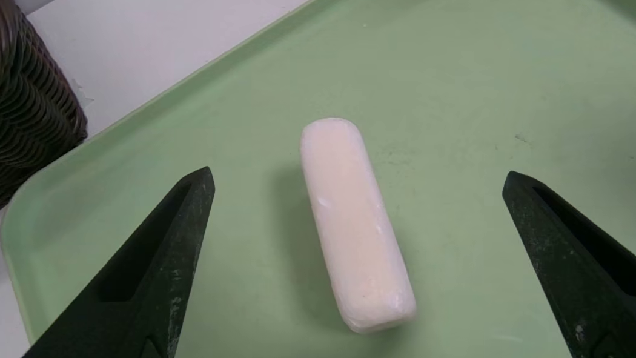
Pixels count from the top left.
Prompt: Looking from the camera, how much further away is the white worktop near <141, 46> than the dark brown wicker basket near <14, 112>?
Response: 9.2 centimeters

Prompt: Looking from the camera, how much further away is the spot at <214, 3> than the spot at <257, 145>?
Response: 6.3 centimeters

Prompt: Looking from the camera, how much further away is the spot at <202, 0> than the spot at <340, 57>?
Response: 5.0 centimeters

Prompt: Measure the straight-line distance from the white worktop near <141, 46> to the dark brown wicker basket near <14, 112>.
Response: 11.4 centimeters

